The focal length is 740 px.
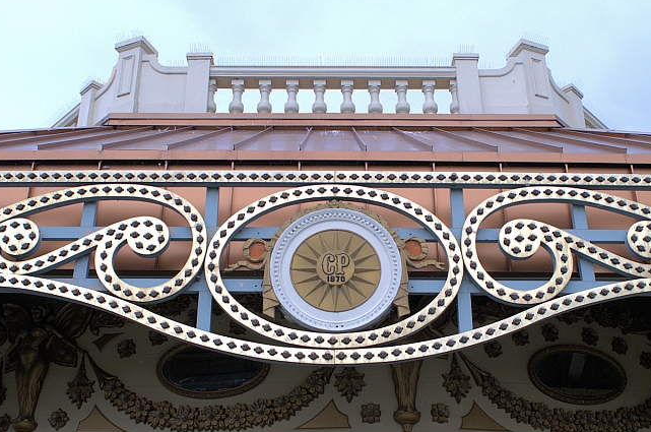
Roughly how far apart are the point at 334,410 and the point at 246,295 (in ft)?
5.16

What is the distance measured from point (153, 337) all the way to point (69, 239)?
236cm

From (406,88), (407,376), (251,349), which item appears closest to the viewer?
(251,349)

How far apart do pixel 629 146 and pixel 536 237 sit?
11.0 ft

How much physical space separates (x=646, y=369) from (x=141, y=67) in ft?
30.2

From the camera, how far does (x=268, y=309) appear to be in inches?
219

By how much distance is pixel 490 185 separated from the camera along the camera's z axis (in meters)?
6.13

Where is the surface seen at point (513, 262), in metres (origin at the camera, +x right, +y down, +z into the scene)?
(1.54, 0.39, 6.06)

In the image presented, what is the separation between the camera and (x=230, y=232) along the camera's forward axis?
5.87 meters

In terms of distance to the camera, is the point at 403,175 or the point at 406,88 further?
the point at 406,88

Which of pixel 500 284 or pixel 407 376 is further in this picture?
pixel 407 376

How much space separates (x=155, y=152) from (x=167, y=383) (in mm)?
2700

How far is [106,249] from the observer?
5.75 m

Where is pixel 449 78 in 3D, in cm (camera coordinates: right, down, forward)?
(204, -224, 1232)

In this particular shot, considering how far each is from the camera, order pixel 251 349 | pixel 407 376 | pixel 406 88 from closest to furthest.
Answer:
pixel 251 349, pixel 407 376, pixel 406 88

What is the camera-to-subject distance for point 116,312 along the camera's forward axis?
551 centimetres

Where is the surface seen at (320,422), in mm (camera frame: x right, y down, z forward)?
(-54, 2162, 7639)

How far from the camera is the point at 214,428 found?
760cm

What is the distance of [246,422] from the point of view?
7589mm

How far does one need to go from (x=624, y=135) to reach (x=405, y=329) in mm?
5317

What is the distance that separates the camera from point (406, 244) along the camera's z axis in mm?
5872

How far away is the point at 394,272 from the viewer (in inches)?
222
